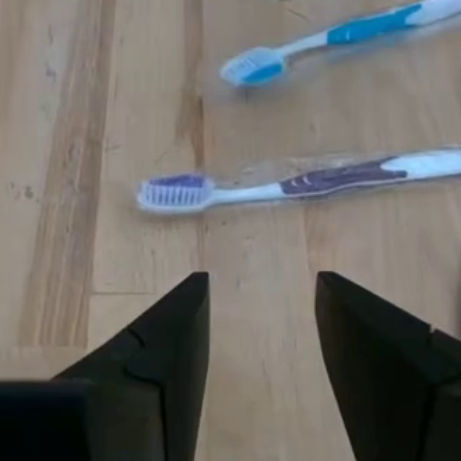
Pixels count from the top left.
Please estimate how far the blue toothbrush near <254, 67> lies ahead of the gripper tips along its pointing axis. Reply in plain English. Measured along the approach axis, the fingertips are short of the blue toothbrush near <254, 67> by 14.1cm.
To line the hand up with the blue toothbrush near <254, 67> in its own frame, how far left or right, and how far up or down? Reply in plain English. The in-plane displacement from the gripper axis to the blue toothbrush near <254, 67> amounts to 0.7cm to the right and 4.4cm up.
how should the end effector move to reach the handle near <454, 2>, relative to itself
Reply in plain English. Measured from the fingertips in the gripper frame, the handle near <454, 2> lies 12.8cm to the right, 7.9cm up and 19.5cm forward.
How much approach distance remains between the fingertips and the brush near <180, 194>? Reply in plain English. Projected onto the approach axis, the distance from the fingertips to the brush near <180, 194> comes to 8.5cm.
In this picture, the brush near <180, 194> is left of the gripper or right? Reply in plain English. To reach the brush near <180, 194>, the hand has to go left.
